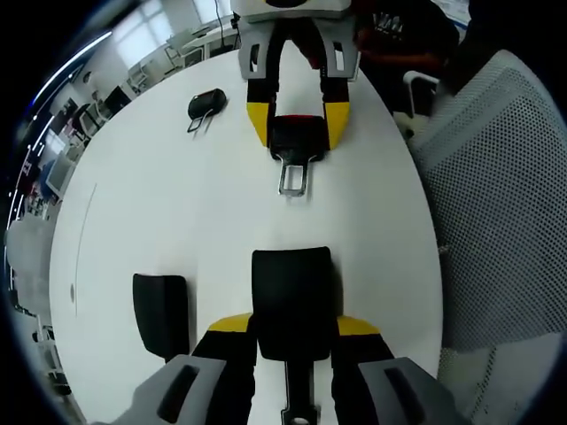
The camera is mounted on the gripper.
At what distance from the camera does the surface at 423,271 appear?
12.1 centimeters

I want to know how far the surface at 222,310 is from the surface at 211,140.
18.0 centimeters

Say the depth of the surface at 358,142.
16.5 centimeters

